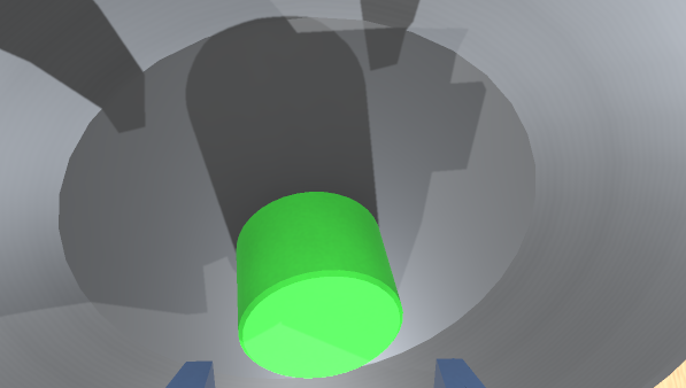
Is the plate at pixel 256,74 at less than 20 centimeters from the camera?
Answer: Yes.
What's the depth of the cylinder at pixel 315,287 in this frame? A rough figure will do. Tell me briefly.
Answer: It's roughly 9 centimeters from the lens.
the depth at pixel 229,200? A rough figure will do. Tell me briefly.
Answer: Pixel 229,200 sits about 11 centimeters away.
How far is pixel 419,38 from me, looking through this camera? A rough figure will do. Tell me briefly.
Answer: About 9 centimeters from the camera.
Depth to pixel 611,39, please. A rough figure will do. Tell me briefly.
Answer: Depth: 9 centimeters.
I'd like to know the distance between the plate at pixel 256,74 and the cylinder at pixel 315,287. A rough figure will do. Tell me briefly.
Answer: That's roughly 3 centimeters.
